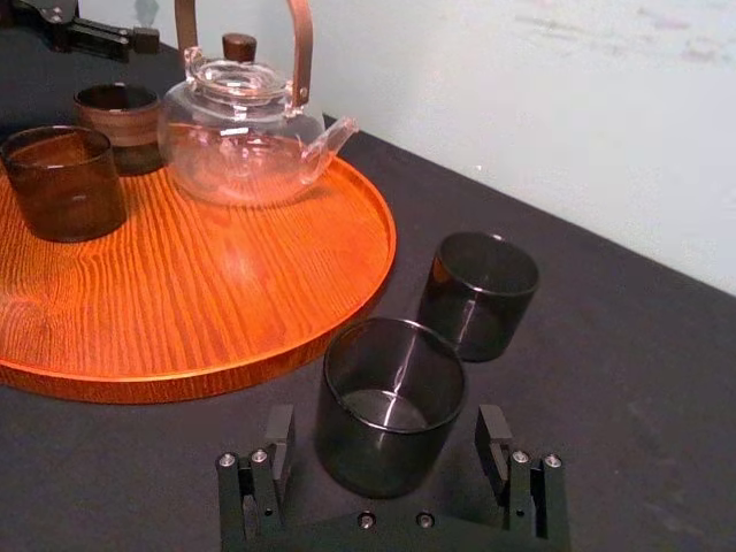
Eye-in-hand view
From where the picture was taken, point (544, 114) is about 0.448 m away.
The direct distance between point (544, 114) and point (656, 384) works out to 0.279 m.
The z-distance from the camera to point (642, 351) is 0.326 m.
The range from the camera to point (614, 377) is 0.300 m.
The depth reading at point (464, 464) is 0.233 m.
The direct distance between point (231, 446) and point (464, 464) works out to 0.118 m.
